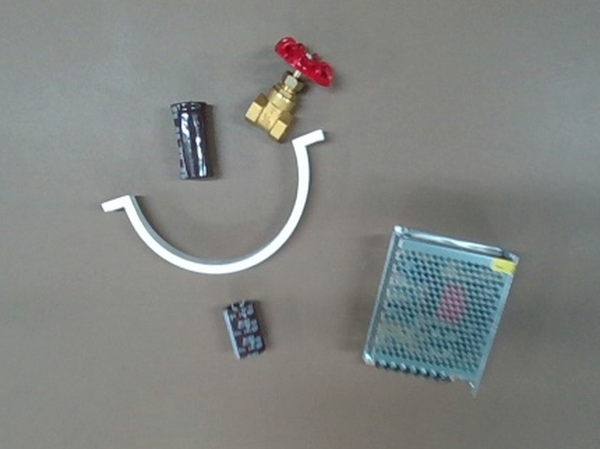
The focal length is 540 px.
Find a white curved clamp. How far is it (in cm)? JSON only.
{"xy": [172, 254], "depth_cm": 47.3}
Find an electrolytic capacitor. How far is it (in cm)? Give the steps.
Position in the image: (190, 115)
Edge pixels: (189, 103), (196, 178)
Size in pixels = √((196 - 189)² + (178 - 103)²) = 75 px
True size ≈ 6.0 cm
Depth = focal length × true size / size in pixels = 540 × 6.0 / 75 = 43.2 cm
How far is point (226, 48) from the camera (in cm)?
44.8
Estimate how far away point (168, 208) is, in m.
0.484
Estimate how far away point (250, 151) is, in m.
0.469
